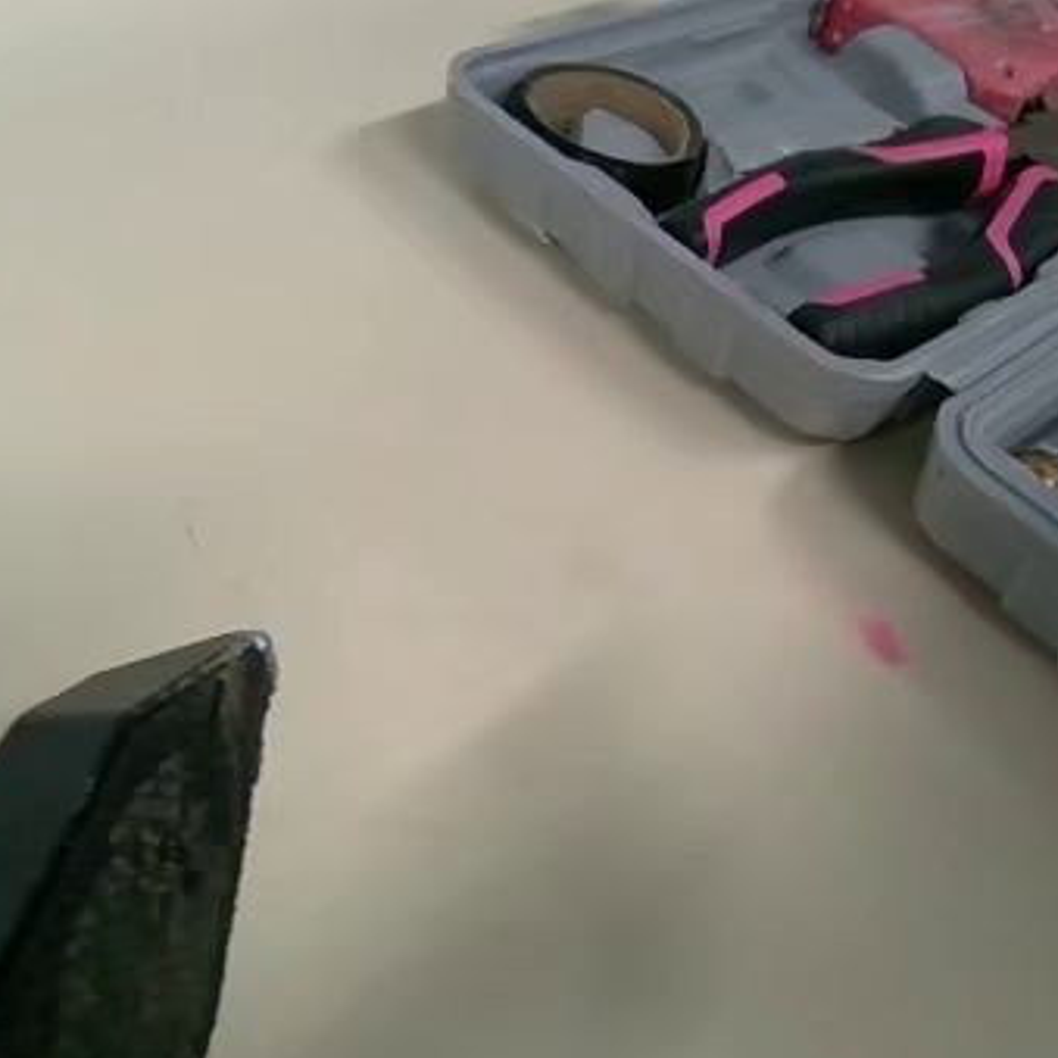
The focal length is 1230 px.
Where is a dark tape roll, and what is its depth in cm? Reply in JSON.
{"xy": [553, 95], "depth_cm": 24.9}
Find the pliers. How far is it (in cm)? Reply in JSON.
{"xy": [944, 163], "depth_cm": 26.2}
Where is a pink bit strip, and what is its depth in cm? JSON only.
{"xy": [734, 204], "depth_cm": 23.1}
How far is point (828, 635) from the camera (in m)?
0.184
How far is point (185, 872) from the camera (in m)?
0.079
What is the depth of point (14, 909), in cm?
5.9
